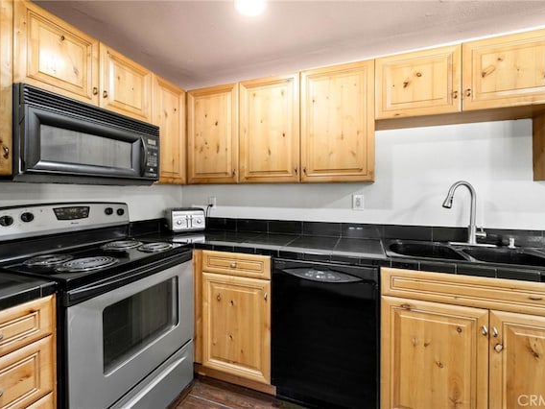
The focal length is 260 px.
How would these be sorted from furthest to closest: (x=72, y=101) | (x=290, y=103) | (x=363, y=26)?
(x=290, y=103)
(x=363, y=26)
(x=72, y=101)

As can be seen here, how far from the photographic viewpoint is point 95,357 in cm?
114

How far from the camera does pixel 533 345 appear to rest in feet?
3.94

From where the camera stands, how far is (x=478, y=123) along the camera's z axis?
1776mm

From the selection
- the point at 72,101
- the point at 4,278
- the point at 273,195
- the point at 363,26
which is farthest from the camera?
the point at 273,195

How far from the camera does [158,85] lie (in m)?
1.96

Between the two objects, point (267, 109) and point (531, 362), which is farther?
point (267, 109)

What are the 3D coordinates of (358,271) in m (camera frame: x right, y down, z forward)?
(0.47, 0.37, 1.45)

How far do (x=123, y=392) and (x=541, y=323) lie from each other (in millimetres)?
1967

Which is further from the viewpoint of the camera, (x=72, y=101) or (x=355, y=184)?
(x=355, y=184)

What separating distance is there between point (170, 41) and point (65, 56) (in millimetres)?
634

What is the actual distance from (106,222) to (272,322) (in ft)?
4.35

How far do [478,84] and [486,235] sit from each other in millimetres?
969

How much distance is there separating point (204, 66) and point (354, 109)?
1.22 m

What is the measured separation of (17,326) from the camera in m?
0.93

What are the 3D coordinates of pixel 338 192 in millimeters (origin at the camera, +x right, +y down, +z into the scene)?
(526, -96, 2112)

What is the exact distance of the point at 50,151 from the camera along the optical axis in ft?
4.04

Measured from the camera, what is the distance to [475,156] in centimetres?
179

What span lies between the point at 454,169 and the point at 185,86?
2.31 meters

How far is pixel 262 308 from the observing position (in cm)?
166

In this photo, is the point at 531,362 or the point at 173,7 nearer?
the point at 531,362

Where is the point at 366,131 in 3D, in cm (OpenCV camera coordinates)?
(62, -49, 175)

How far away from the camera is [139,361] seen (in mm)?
1364
